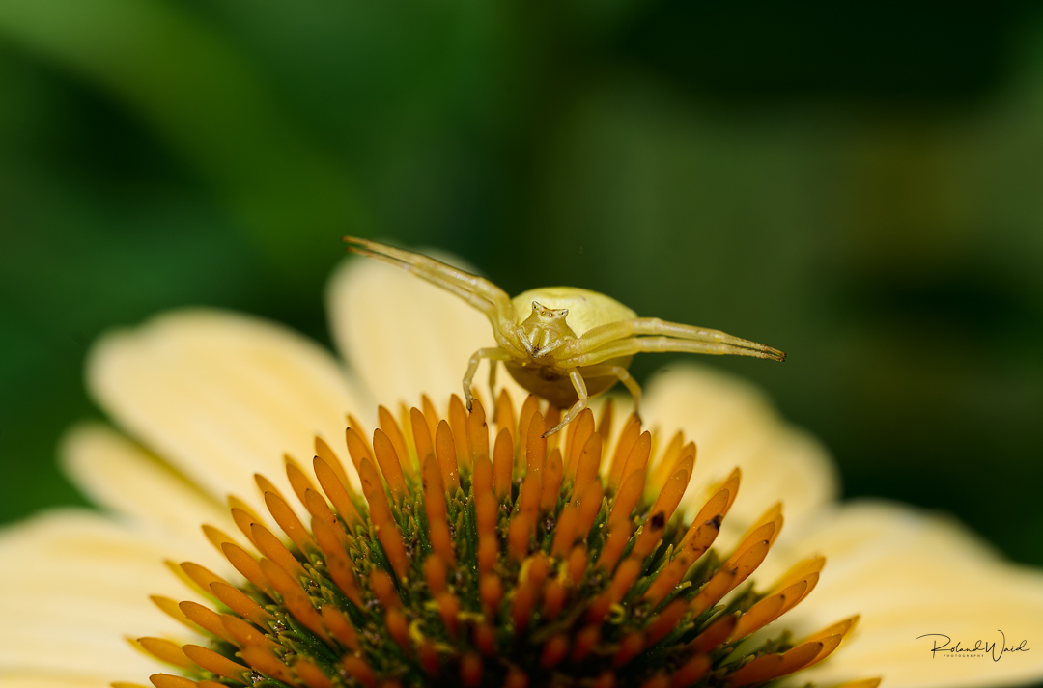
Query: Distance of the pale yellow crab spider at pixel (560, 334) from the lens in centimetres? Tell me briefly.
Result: Depth: 6.2 cm.
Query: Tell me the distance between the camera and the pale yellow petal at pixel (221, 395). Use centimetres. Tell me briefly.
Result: Somewhere near 9.2 cm.
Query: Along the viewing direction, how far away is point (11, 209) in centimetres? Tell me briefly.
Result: 11.2 cm from the camera.
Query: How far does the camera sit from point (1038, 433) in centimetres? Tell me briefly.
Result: Close to 10.3 cm.
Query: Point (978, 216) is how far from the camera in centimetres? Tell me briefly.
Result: Maybe 12.0 cm.
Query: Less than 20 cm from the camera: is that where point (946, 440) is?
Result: yes
